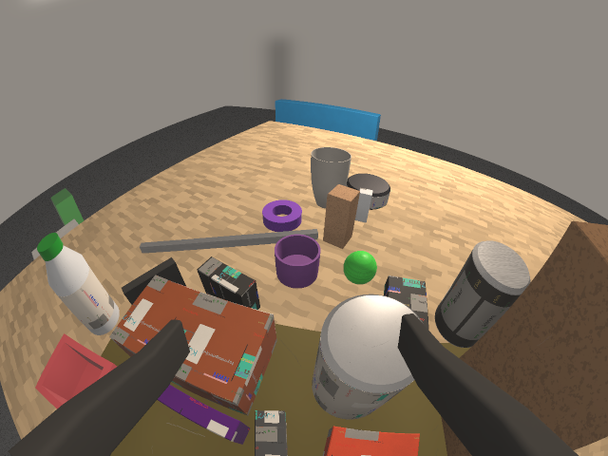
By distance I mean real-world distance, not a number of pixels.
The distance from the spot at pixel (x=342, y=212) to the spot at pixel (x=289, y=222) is 9.2 centimetres.
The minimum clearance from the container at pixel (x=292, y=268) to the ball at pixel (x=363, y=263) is 3.1 centimetres.
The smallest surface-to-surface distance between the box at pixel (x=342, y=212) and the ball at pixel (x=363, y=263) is 3.6 centimetres.
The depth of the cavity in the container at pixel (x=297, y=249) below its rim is 3.4 centimetres.
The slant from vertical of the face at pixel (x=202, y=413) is 90°.
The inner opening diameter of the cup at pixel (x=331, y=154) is 6.4 centimetres.
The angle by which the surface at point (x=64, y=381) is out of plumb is 0°.
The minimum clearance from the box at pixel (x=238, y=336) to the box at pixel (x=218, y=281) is 1.3 centimetres.
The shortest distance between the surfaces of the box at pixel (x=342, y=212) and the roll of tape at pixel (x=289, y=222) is 4.9 centimetres.
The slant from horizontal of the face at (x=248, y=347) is 0°.
